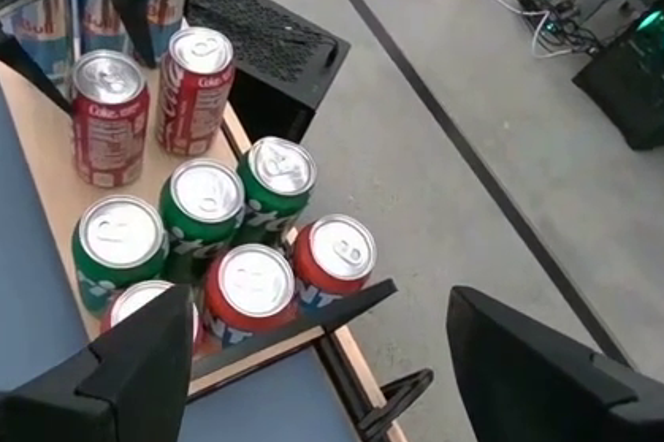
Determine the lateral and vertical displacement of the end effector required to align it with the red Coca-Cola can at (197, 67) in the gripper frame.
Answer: 8.2 cm left and 2.6 cm up.
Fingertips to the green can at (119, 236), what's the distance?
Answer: Roughly 26.3 cm.
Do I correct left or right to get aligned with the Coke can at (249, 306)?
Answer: Left.
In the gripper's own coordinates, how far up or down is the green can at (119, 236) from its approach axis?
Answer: 7.4 cm down.
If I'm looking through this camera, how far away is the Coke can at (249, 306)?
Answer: Roughly 35.0 cm.
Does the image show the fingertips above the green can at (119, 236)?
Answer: No.
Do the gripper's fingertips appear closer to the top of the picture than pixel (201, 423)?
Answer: Yes.
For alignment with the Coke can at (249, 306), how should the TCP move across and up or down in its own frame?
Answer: 3.1 cm left and 12.0 cm down.
